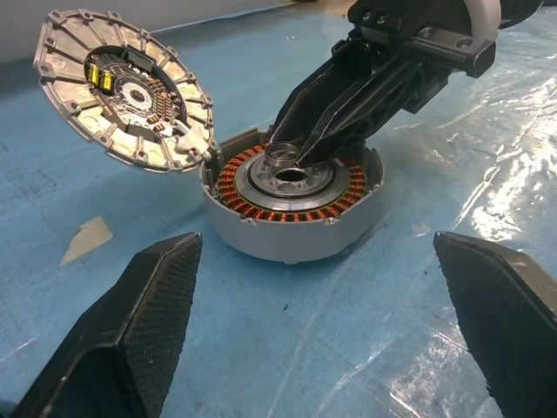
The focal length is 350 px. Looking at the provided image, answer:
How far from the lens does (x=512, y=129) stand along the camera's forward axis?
26.7 centimetres

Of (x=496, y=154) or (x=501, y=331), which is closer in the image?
(x=501, y=331)

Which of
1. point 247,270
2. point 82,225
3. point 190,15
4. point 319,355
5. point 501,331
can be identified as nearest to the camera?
point 501,331

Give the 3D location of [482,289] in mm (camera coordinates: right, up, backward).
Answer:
(46, -18, -79)

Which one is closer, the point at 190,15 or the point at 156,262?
the point at 156,262

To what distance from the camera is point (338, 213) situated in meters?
0.15

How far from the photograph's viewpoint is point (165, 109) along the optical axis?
181 mm

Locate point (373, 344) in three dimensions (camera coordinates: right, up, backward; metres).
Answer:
(0.037, -0.054, -0.137)

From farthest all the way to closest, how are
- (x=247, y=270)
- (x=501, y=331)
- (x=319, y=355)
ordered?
(x=247, y=270) → (x=319, y=355) → (x=501, y=331)

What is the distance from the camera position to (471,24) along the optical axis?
15.5 centimetres

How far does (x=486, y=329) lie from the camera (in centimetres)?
7.8

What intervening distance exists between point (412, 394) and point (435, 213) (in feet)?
0.35

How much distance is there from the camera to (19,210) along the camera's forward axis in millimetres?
217

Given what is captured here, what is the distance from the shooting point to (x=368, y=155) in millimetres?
183

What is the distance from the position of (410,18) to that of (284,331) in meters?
0.15

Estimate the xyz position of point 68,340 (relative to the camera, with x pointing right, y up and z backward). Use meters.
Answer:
(-0.038, -0.023, -0.061)

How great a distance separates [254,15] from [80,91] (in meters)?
0.62

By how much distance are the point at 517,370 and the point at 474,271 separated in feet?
0.07

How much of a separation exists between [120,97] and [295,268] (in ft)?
0.38

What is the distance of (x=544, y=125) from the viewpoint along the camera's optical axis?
0.27 metres

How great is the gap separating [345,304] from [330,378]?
1.33 inches

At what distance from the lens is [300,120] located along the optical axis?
18.0 centimetres

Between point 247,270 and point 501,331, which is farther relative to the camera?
point 247,270
